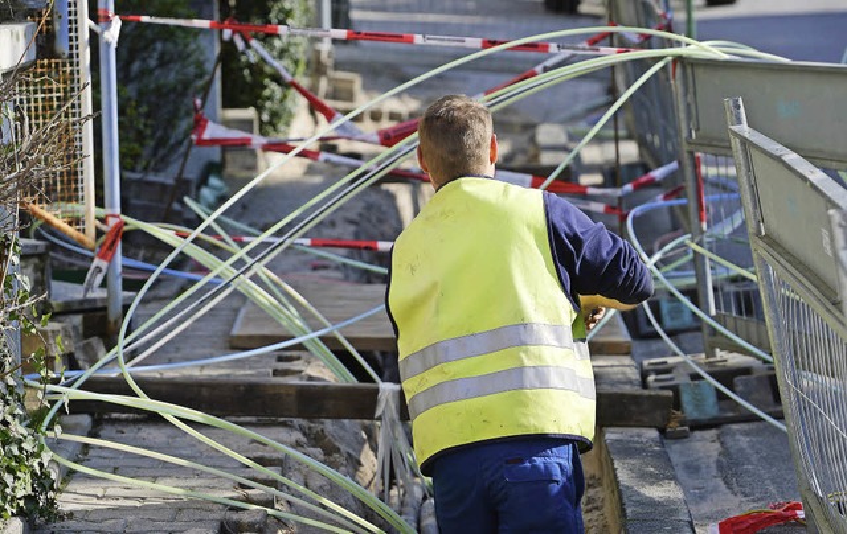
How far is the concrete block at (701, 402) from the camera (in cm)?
1340.4
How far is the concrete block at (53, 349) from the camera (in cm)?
1247.8
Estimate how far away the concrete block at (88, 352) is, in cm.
1333.0
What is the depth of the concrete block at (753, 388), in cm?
1324.1
